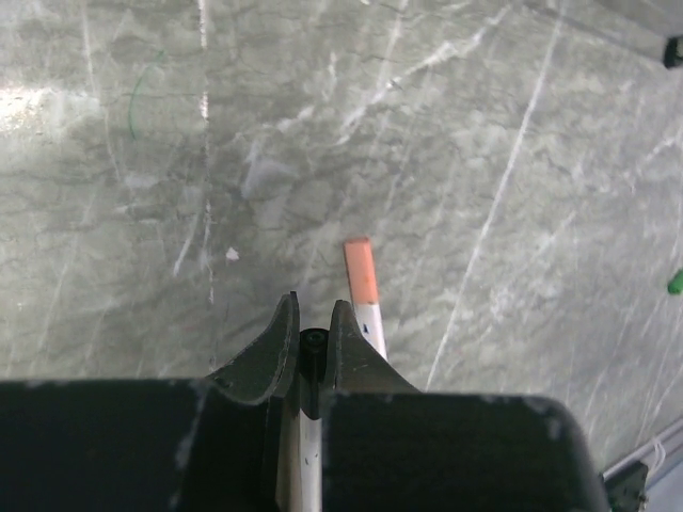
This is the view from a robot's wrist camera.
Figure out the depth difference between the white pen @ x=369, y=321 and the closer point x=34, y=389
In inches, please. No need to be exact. 7
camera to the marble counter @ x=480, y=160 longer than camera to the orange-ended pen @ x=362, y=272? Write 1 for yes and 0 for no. 1
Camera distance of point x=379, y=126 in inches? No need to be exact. 8
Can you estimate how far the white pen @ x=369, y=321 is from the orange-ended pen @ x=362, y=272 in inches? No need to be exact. 1
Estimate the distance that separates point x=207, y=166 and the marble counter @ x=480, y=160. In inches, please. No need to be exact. 6
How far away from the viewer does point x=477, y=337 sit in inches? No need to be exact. 10
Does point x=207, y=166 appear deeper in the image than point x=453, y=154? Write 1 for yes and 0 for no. 0
